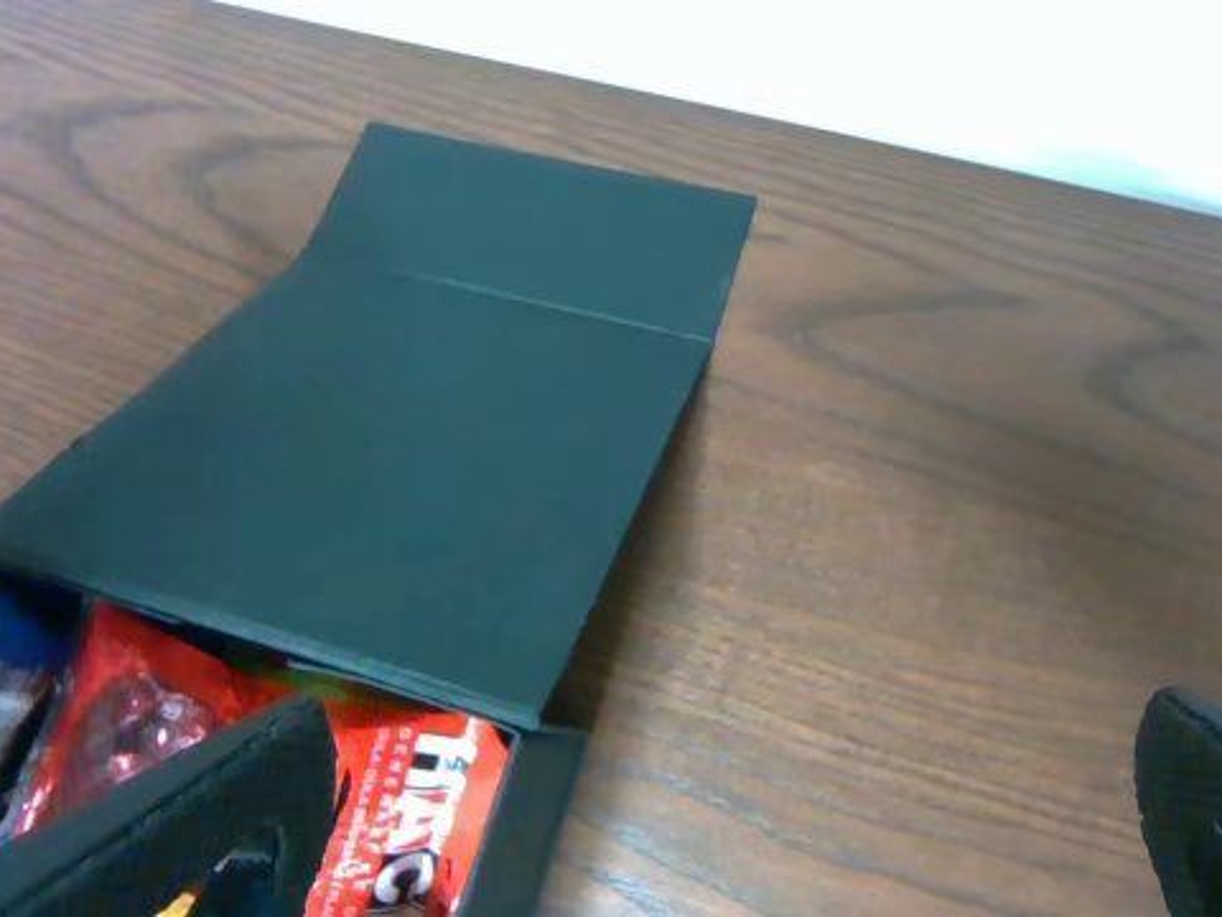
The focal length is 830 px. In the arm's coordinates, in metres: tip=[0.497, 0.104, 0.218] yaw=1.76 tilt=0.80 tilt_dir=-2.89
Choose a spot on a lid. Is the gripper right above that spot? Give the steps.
Lid: pixel (355, 495)
Going straight down, the gripper lands at: (762, 769)
Gap right in the picture: about -0.142 m
Gap up in the picture: about 0.088 m
Picture right, in the arm's axes = (cos(yaw), sin(yaw)) = (cos(1.76), sin(1.76)) = (-0.188, 0.982)
Picture up, in the arm's axes = (-sin(yaw), cos(yaw)) = (-0.982, -0.188)
Move = gap right * picture right + gap up * picture up = -0.142 * (-0.188, 0.982) + 0.088 * (-0.982, -0.188) = (-0.060, -0.156) m
Target = tip + move = (0.497, 0.104) + (-0.060, -0.156) = (0.437, -0.052) m
Length of the move = sqrt((-0.060)^2 + (-0.156)^2) = 0.167 m
Lined up (within 0.02 m)? 0.167 >= 0.02, so no
